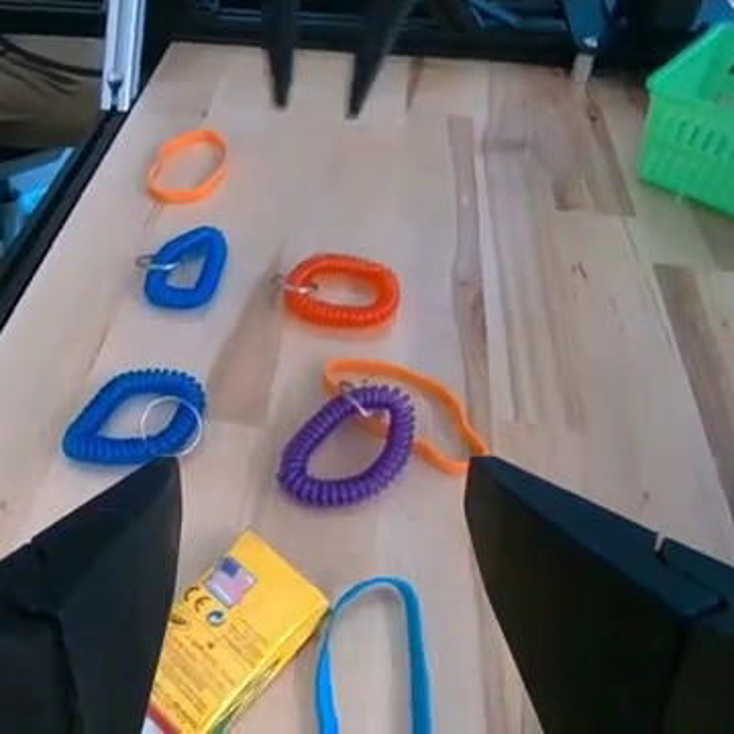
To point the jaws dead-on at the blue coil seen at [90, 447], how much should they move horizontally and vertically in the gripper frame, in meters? Left by 0.084 m; down by 0.066 m
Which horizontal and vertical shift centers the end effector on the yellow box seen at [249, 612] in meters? Left by 0.019 m; down by 0.093 m
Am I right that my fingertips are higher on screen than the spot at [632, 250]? No
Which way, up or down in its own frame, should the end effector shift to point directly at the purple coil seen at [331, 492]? Down
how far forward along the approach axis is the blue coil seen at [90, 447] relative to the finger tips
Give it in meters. 0.136 m
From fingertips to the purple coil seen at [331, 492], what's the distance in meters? 0.140 m
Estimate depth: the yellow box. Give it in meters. 0.212 m
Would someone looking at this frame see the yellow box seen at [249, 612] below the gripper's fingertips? Yes
